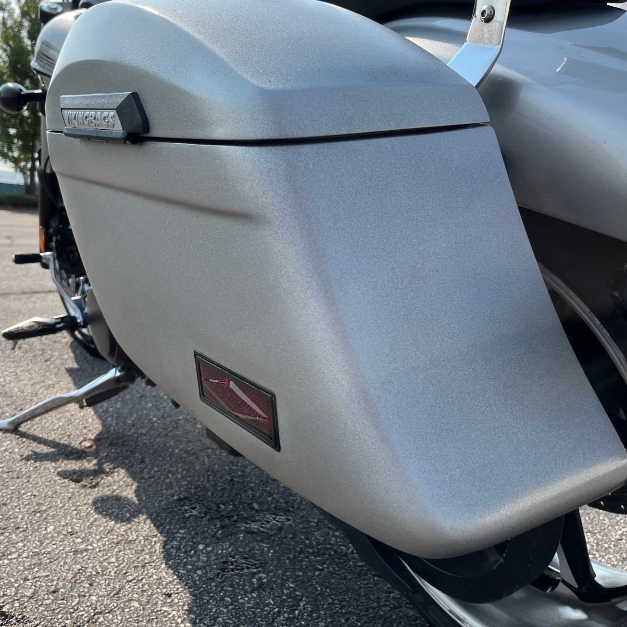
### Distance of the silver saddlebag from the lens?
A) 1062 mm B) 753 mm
B

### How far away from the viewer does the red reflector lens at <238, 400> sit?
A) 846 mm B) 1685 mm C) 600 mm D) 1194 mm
A

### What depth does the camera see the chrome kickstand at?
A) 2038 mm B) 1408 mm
B

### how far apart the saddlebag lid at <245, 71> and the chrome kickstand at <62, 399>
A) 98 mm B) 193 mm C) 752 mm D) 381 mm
C

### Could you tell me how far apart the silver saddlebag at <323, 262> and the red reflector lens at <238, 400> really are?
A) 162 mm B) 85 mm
A

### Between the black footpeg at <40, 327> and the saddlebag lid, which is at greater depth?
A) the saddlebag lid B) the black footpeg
B

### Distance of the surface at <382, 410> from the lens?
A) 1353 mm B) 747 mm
B

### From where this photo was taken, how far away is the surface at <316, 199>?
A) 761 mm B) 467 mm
A

